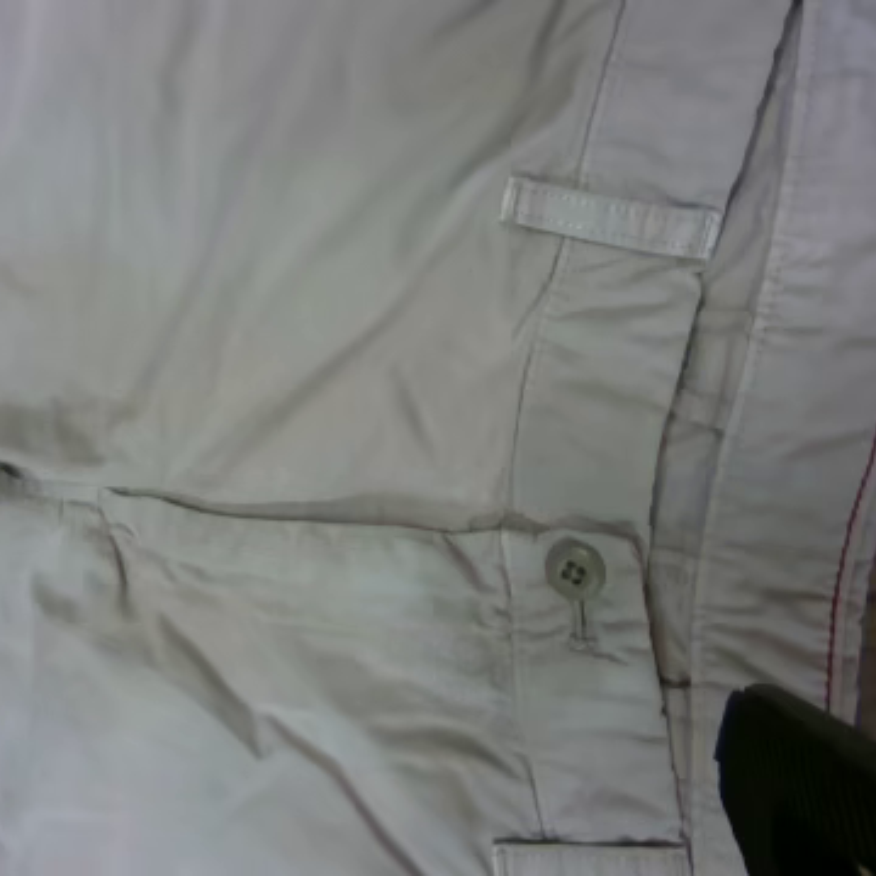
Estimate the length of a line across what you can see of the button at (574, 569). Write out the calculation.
Actual span ≈ 1.8 cm
Edges: (552, 547), (597, 592)
Span in the image = sqrt((597 - 552)^2 + (592 - 547)^2) = 64 px
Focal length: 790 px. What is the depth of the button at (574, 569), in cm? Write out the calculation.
Depth = focal length * actual span / span in the image = 790 * 1.8 / 64 = 22.2 cm
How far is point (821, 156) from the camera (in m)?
0.20
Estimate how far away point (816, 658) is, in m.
0.20
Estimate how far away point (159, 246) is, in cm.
29.2
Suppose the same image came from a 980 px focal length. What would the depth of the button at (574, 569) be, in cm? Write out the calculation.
Depth = focal length * actual span / span in the image = 980 * 1.8 / 64 = 27.6 cm
